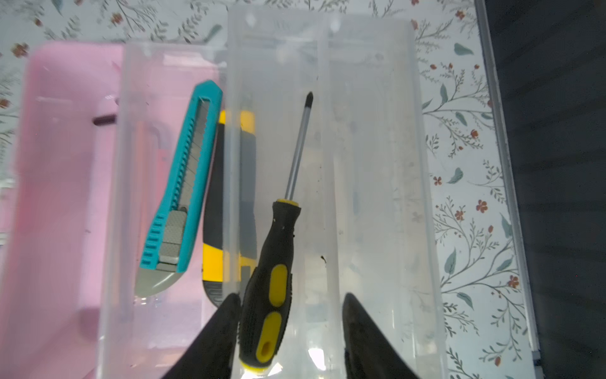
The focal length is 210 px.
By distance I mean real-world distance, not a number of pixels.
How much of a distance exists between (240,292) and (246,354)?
33 millimetres

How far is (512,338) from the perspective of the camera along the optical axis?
0.264 metres

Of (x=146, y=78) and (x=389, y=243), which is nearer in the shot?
(x=146, y=78)

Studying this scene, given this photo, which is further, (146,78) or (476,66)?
(476,66)

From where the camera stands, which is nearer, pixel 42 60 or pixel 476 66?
pixel 42 60

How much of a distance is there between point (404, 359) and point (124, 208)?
0.319 meters

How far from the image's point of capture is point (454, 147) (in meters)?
0.289

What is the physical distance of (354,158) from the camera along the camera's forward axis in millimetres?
271

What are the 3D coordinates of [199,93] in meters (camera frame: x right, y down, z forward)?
(-0.075, -0.069, 0.173)

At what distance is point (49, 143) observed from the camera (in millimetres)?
187

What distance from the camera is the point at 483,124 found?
0.980ft

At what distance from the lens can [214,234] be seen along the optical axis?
0.501ft

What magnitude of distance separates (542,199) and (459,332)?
226 millimetres

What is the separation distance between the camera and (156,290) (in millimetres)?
150

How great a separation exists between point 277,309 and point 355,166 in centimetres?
19.9

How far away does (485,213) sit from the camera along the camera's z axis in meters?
0.281

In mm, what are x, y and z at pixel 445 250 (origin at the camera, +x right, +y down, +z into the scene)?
(194, 78, 269)

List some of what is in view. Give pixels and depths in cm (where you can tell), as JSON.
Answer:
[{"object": "frosted lid", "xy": [377, 164]}, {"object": "yellow cutter", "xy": [215, 196], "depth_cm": 15.8}, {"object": "black-and-yellow screwdriver", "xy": [279, 259], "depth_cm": 12.0}, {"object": "pink box", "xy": [58, 196], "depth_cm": 19.5}, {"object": "teal cutter", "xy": [183, 177], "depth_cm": 16.4}]
